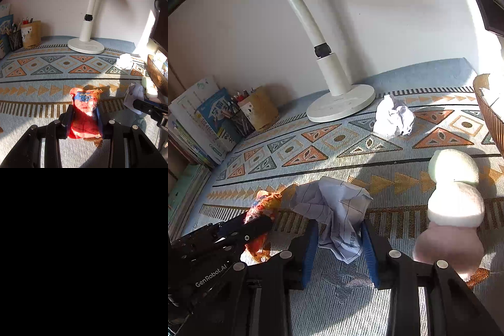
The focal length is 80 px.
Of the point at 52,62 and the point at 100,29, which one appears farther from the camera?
the point at 100,29

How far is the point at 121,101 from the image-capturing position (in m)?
0.16

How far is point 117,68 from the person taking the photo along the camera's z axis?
24.2cm

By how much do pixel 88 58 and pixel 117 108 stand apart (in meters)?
0.18

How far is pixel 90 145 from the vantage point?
3.69 inches

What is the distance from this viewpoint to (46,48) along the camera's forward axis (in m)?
0.27

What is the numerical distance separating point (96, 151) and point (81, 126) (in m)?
0.05

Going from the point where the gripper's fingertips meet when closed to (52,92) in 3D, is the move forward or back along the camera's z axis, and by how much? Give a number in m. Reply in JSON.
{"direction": "forward", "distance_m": 0.019}

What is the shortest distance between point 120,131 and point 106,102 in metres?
0.09

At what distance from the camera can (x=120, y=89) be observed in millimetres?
181

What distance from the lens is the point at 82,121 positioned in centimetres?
10.0

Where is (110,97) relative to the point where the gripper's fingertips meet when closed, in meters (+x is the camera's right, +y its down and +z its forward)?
(0.057, -0.010, 0.031)

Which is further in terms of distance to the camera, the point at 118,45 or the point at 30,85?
the point at 118,45

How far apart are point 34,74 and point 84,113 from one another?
6.16 inches

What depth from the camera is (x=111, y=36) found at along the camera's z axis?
380 mm

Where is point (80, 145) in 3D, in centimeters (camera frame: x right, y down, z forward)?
(-0.5, 9.1, 9.3)

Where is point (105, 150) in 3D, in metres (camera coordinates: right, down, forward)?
(0.033, 0.104, 0.089)

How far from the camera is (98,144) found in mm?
95

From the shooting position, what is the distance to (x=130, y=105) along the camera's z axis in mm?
134

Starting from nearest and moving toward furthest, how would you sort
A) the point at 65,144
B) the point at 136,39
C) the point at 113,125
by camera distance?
the point at 113,125 → the point at 65,144 → the point at 136,39

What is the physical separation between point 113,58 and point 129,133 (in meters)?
0.28

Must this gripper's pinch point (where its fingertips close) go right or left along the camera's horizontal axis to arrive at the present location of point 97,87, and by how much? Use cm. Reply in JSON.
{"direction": "right", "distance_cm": 3.2}

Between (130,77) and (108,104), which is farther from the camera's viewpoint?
(130,77)

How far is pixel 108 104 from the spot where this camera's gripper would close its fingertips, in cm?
5.2

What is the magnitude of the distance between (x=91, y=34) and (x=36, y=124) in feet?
1.45

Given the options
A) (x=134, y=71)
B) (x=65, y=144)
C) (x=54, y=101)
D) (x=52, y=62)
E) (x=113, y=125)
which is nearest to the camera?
(x=113, y=125)

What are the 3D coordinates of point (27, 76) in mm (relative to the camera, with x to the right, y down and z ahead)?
(-143, -20, 163)
